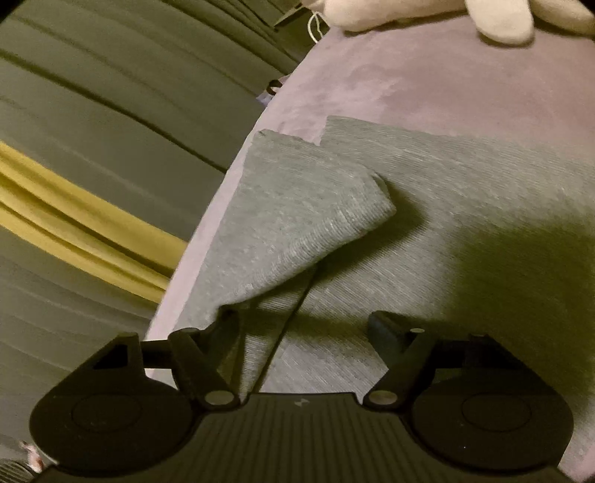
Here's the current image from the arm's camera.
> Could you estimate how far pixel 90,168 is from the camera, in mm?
Roughly 800 millimetres from the viewpoint.
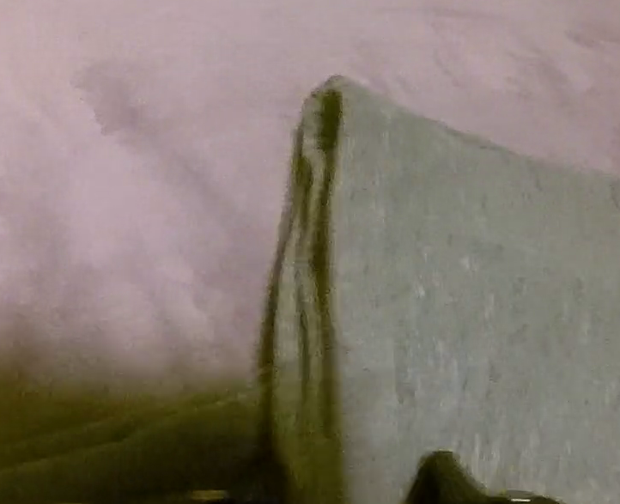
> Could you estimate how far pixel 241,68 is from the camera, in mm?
Roughly 274 millimetres from the viewpoint.
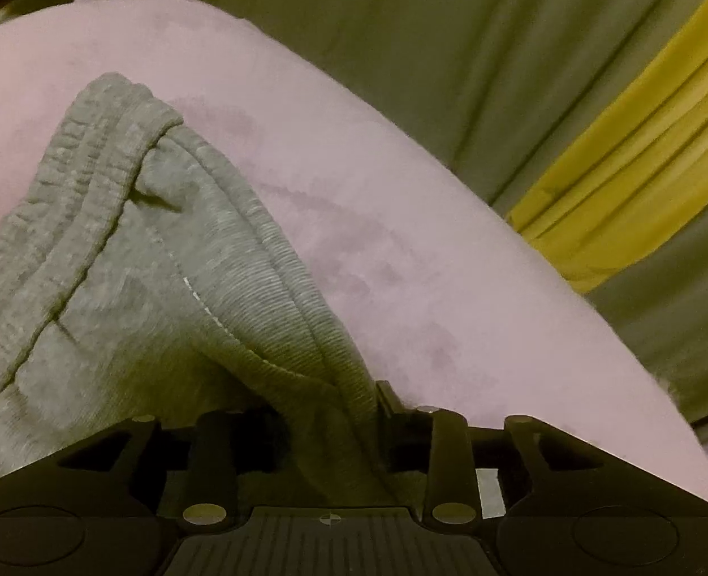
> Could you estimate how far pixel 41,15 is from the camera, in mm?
Roughly 220 millimetres from the viewpoint.
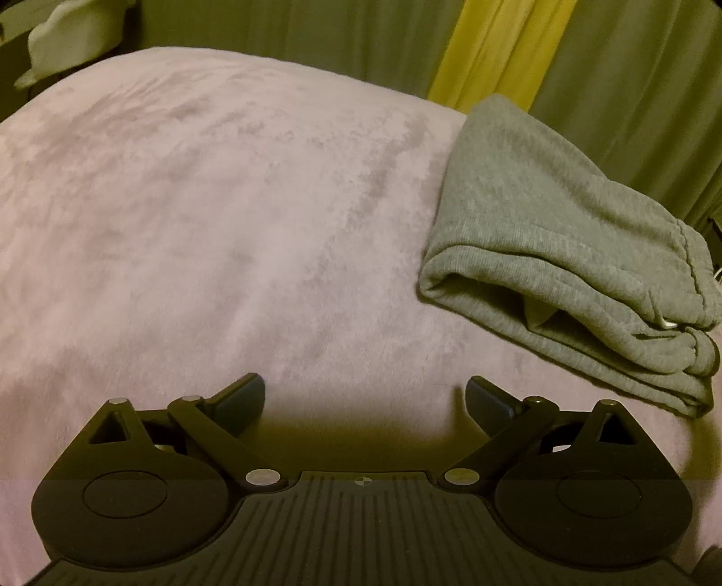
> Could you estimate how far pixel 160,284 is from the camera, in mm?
Roughly 167 millimetres from the viewpoint.
